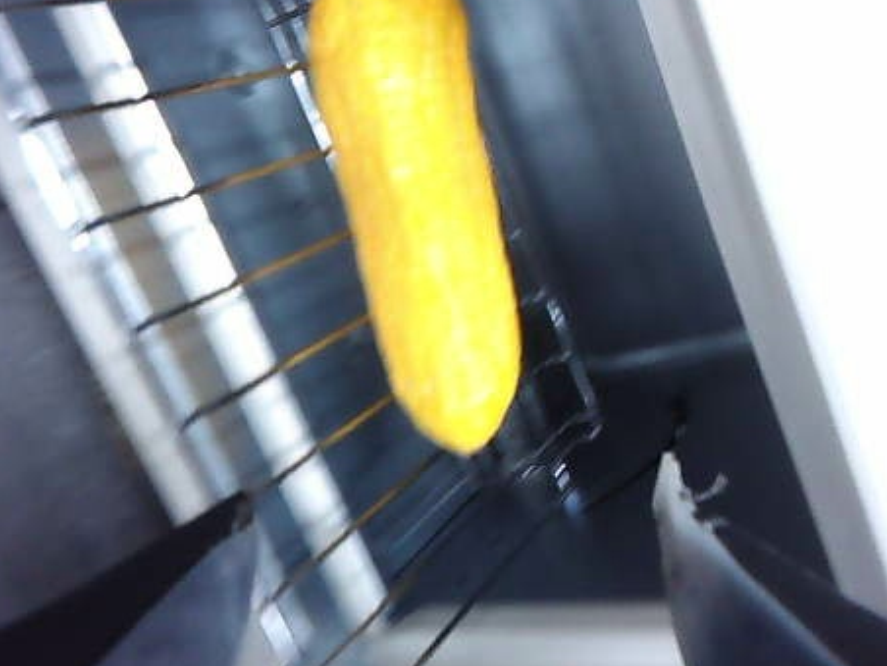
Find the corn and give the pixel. column 411, row 189
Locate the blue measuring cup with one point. not visible
